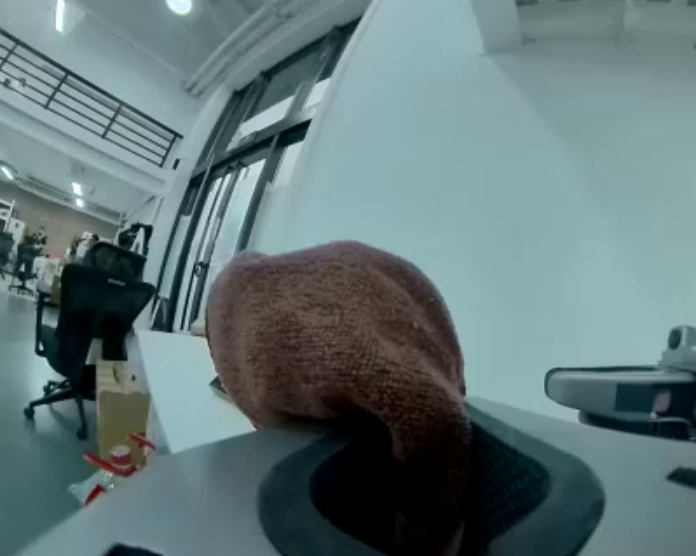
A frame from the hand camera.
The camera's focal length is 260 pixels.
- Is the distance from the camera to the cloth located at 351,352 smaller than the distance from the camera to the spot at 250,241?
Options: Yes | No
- Yes
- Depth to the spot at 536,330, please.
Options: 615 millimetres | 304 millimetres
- 615 millimetres
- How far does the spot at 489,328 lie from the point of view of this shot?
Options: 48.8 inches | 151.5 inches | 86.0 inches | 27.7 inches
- 27.7 inches
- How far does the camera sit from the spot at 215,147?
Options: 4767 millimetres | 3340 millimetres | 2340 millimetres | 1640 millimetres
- 3340 millimetres
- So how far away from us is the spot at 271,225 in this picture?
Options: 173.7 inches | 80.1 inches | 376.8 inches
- 80.1 inches
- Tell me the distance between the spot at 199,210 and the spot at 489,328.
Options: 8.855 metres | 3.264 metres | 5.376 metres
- 3.264 metres
